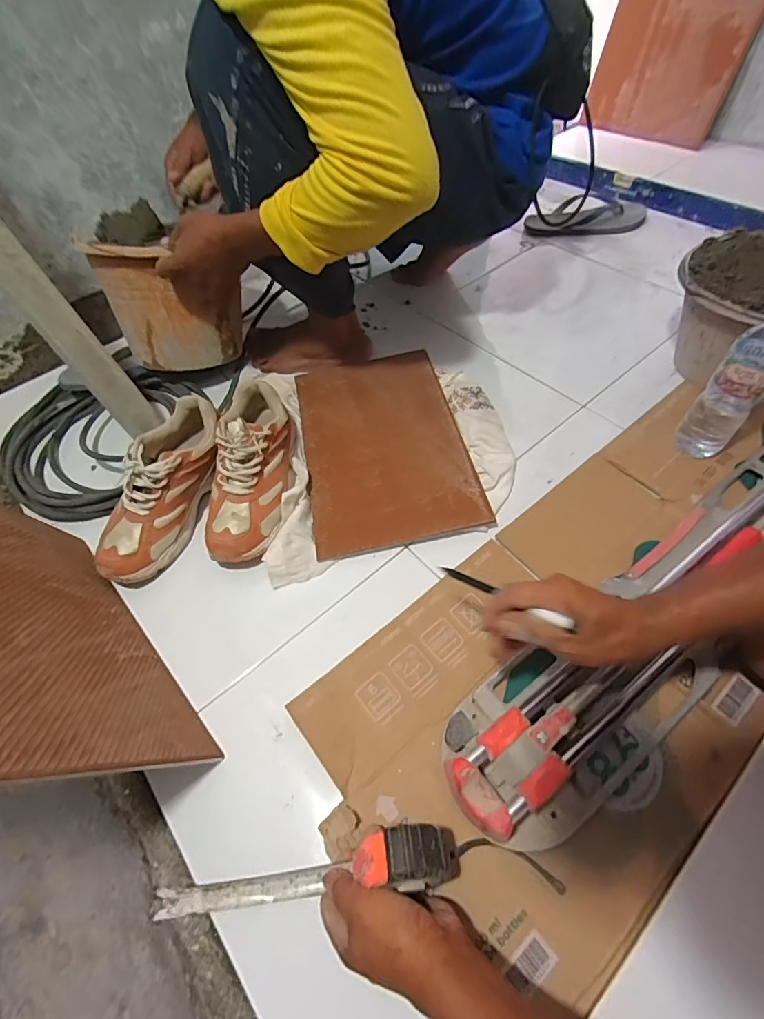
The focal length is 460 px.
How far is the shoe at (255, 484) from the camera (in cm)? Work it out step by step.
Edges: (260, 379), (239, 566)
Real size parallel to the image plane: about 26.7 cm
Size in pixels = sqrt((260 - 239)^2 + (566 - 379)^2) = 188 px
Distance = focal length * real size / size in pixels = 460 * 26.7 / 188 = 65.3 cm
